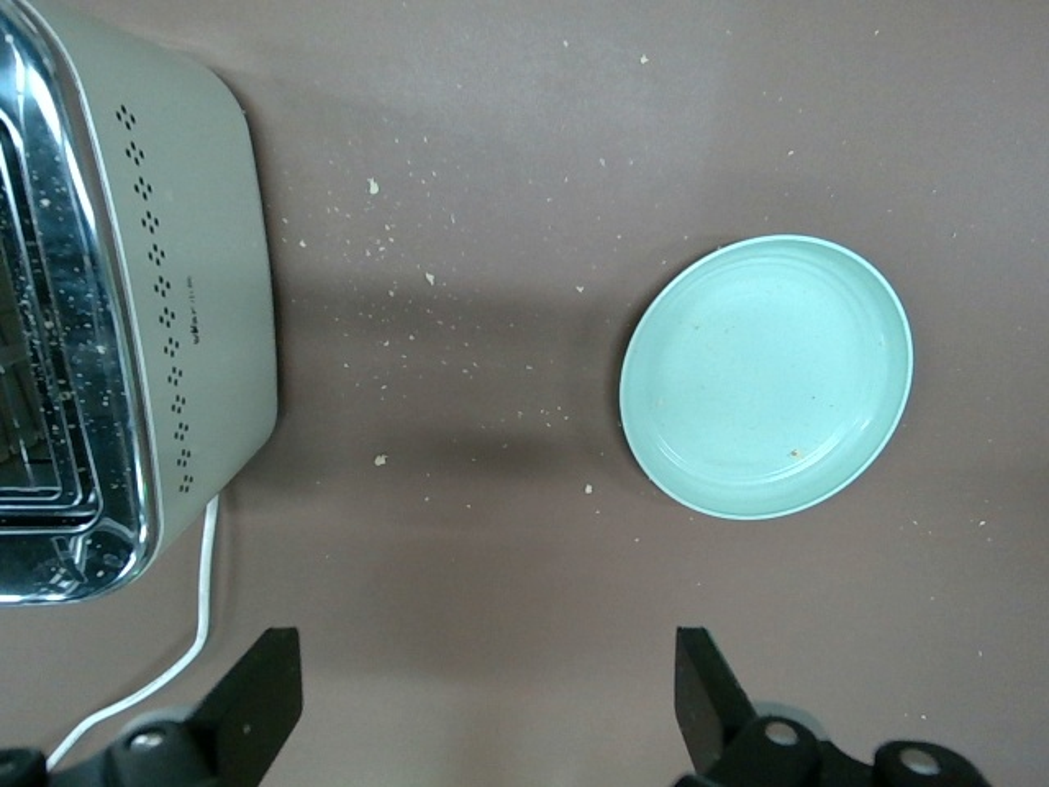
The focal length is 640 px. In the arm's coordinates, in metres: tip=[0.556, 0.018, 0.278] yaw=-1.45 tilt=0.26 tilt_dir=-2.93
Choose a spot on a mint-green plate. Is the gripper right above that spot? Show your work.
Mint-green plate: at (771, 361)
Spot straight below the gripper: (502, 350)
Error right in the picture ≈ 0.185 m
Error up in the picture ≈ -0.013 m
Picture right, in the arm's axes = (cos(yaw), sin(yaw)) = (cos(-1.45), sin(-1.45)) = (0.121, -0.993)
Picture up, in the arm's axes = (-sin(yaw), cos(yaw)) = (0.993, 0.121)
Move = error right × picture right + error up × picture up = 0.185 × (0.121, -0.993) + (-0.013) × (0.993, 0.121) = (0.009, -0.185) m
Goal = tip + move = (0.556, 0.018) + (0.009, -0.185) = (0.565, -0.167) m
Length of the move = √(0.009² + (-0.185)²) = 0.185 m
Lined up (within 0.02 m)? 0.185 ≥ 0.02, so no
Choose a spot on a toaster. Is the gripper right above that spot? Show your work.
Toaster: at (140, 356)
Spot straight below the gripper: (502, 350)
Error right in the picture ≈ -0.141 m
Error up in the picture ≈ 0.048 m
Picture right, in the arm's axes = (cos(yaw), sin(yaw)) = (cos(-1.45), sin(-1.45)) = (0.121, -0.993)
Picture up, in the arm's axes = (-sin(yaw), cos(yaw)) = (0.993, 0.121)
Move = error right × picture right + error up × picture up = -0.141 × (0.121, -0.993) + 0.048 × (0.993, 0.121) = (0.031, 0.146) m
Goal = tip + move = (0.556, 0.018) + (0.031, 0.146) = (0.587, 0.164) m
Length of the move = √(0.031² + 0.146²) = 0.149 m
Lined up (within 0.02 m)? 0.149 ≥ 0.02, so no
